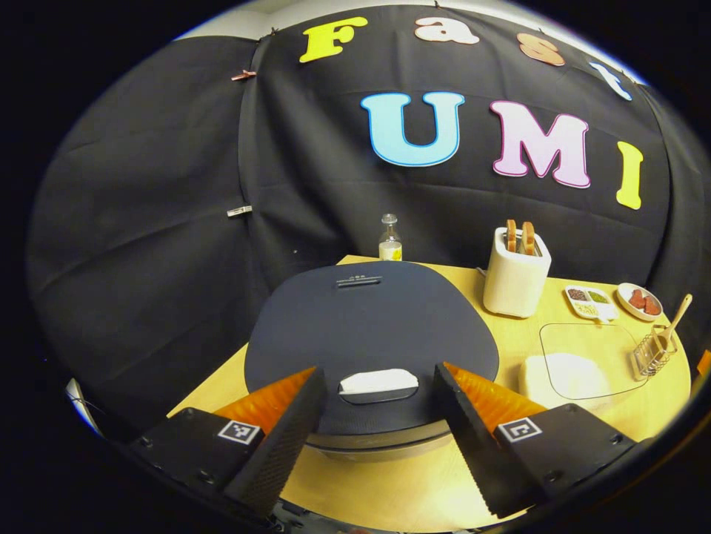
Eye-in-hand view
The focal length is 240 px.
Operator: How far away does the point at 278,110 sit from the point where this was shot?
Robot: 67.2 centimetres
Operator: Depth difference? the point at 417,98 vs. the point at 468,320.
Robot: 33.6 centimetres
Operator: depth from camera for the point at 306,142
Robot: 70.0 centimetres
